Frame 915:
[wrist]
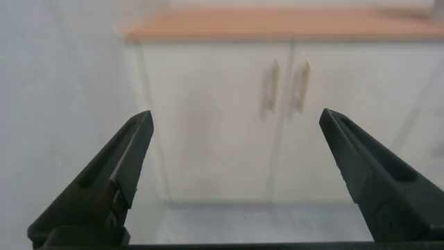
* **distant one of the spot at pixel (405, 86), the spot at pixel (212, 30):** The spot at pixel (405, 86)
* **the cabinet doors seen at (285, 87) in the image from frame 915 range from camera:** 26.4 in
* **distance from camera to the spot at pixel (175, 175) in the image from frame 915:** 33.9 in
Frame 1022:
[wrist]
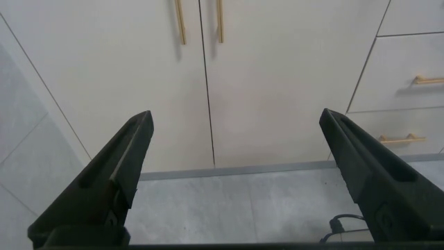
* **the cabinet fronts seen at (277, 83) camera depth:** 23.9 in
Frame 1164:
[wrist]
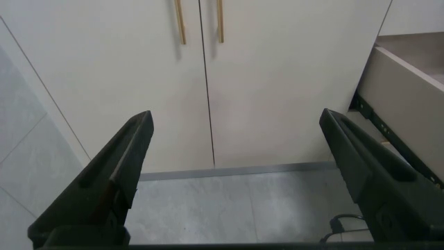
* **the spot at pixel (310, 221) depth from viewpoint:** 29.9 in
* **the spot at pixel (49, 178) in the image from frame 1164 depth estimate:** 24.4 in
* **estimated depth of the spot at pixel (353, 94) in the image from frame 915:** 26.8 in
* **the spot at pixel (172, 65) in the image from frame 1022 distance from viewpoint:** 22.0 in
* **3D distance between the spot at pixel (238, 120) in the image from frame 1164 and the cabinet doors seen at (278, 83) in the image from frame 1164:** 6.2 in
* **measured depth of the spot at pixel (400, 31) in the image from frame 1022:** 21.0 in
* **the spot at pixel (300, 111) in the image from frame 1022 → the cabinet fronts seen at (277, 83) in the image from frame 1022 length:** 4.9 in
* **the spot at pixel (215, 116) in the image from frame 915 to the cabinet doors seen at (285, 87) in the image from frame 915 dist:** 8.9 in
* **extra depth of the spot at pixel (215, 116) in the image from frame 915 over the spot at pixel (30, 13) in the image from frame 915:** 14.4 in
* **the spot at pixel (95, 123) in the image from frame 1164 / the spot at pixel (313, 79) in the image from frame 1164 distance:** 24.4 in
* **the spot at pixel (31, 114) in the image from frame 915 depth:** 14.1 in
